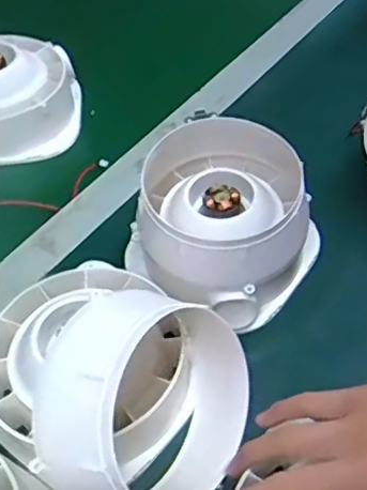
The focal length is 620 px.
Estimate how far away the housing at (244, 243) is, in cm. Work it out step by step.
Opposite edges: (141, 170), (314, 264)
Real span ~ 15.1 cm
Apparent span = sqrt((314 - 141)**2 + (264 - 170)**2) = 197 px
Distance from the camera = focal length * real span / apparent span = 620 * 15.1 / 197 = 47.5 cm
